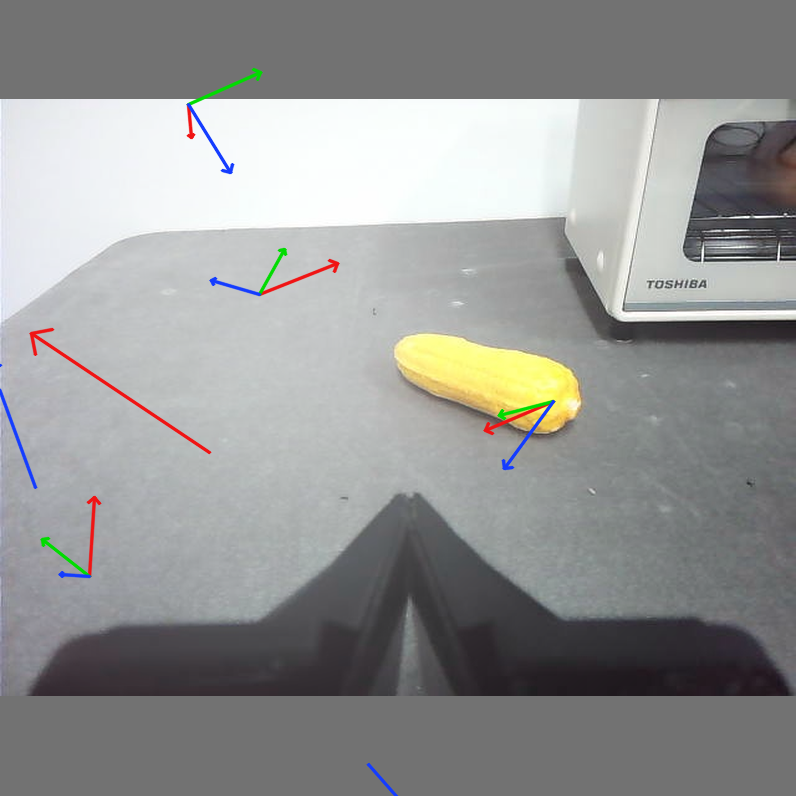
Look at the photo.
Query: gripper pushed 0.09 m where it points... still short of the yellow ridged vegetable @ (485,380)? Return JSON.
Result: {"result": true}
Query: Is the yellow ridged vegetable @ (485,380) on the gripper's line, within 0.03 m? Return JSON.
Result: {"result": false}
